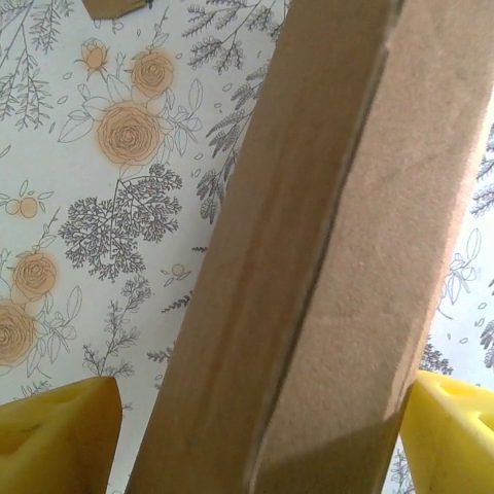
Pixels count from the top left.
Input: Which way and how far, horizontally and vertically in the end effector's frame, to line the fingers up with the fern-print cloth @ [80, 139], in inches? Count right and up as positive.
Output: (-4, 1)
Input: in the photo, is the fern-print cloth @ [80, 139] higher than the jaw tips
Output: yes
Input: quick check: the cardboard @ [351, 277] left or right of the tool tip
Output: right
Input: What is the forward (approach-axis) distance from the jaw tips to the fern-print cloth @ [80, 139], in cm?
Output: 19
